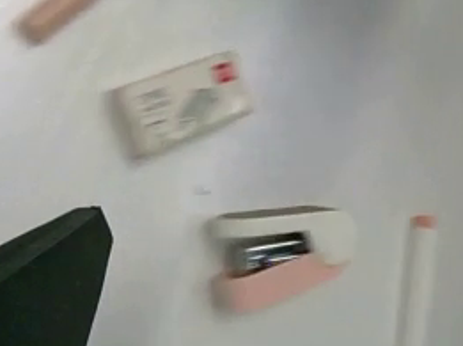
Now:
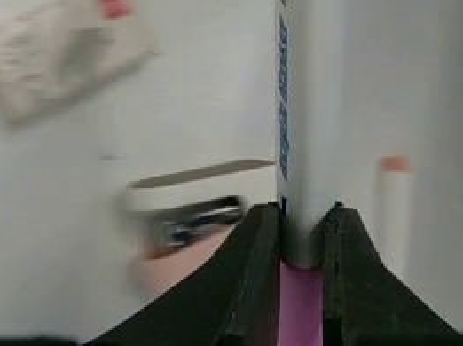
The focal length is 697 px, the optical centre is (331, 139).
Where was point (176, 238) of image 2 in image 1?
[255, 262]
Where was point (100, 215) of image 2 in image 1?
[192, 239]
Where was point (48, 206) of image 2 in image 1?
[155, 227]
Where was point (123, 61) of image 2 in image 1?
[226, 115]
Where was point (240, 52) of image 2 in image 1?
[310, 117]
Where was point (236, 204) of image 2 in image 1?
[301, 239]
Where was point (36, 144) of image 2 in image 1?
[152, 176]
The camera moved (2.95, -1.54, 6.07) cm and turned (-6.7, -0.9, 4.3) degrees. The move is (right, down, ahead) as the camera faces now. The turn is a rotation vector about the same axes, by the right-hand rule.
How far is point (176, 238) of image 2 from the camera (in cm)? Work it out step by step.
Match in image 1: (255, 262)
Lens distortion: small
Without the rotation = (255, 262) rotated by (6.7, 0.9, -4.3) degrees = (273, 184)
Shift in x = 273 - 176 = 97 px
Pixels from centre = 273 - 331 = -58 px
Depth = (focal length * move right - pixels from centre * move ahead) / shift = (697 * 2.95 - (-58) * 6.07) / 97 = (2056.15 - (-352.06)) / 97 = 2408.21 / 97 = 24.8 cm
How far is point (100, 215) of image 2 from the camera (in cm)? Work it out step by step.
Match in image 1: (192, 239)
Lens distortion: small
Without the rotation = (192, 239) rotated by (6.7, 0.9, -4.3) degrees = (210, 166)
Shift in x = 210 - 100 = 110 px
Pixels from centre = 210 - 331 = -121 px
Depth = (focal length * move right - pixels from centre * move ahead) / shift = (697 * 2.95 - (-121) * 6.07) / 110 = (2056.15 - (-734.47)) / 110 = 2790.62 / 110 = 25.4 cm
